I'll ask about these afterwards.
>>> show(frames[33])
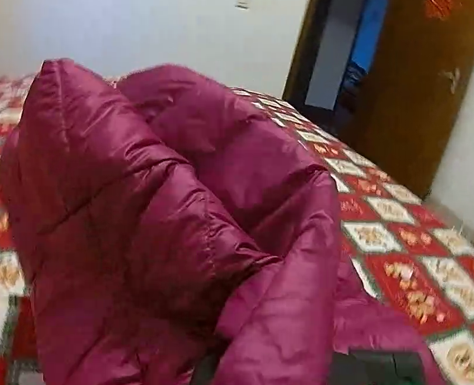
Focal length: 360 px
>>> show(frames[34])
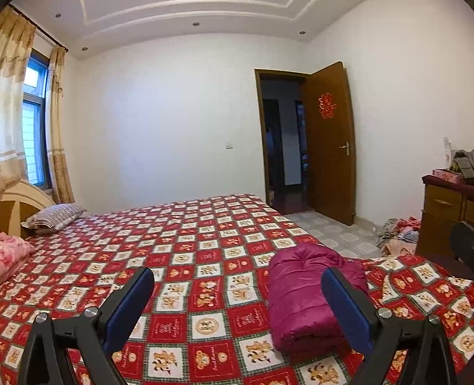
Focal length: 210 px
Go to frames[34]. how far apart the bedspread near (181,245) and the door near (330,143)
Just about 2.35 meters.

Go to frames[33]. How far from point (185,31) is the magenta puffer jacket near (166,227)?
Roughly 2.24 meters.

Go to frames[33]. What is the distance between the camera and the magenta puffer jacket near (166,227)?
0.12 meters or so.

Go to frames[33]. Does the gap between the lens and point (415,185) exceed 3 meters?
no

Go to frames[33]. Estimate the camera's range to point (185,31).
The camera is 2.09 meters from point (185,31).

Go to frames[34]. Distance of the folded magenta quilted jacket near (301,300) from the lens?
About 0.34 meters from the camera.

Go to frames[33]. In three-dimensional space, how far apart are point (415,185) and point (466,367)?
Around 2.29 meters, point to point.

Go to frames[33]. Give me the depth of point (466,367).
Depth: 0.29 meters.

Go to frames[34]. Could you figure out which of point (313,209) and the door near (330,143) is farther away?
It would be point (313,209).

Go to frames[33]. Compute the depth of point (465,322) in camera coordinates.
Looks like 0.36 meters.

